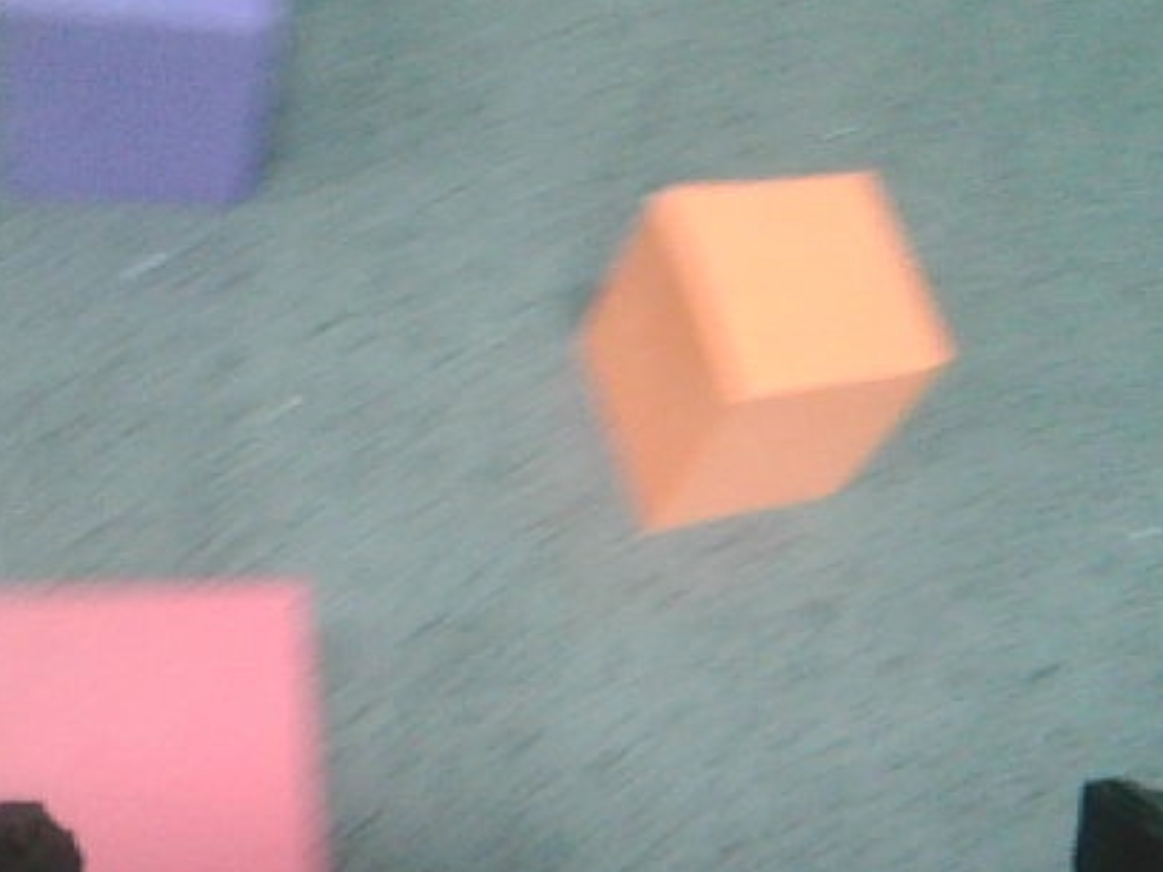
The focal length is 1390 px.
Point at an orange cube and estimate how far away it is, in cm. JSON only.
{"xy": [762, 334], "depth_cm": 32.2}
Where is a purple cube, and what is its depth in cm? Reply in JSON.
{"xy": [135, 61], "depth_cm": 32.3}
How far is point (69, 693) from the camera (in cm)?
23.7
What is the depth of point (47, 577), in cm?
31.0
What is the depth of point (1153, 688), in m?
0.387
